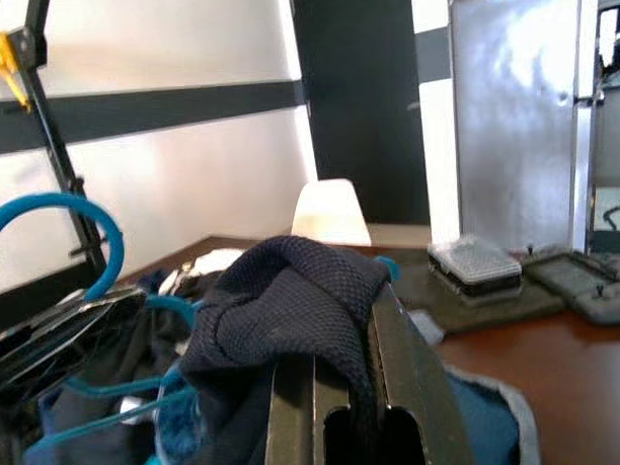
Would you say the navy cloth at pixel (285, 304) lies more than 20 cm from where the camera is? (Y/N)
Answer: N
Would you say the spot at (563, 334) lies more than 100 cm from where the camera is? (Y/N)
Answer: N
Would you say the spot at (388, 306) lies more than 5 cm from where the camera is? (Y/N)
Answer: Y
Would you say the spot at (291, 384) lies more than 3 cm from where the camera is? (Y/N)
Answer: Y
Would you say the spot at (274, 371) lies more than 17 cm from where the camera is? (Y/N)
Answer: N
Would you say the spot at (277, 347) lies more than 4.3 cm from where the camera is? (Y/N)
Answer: Y
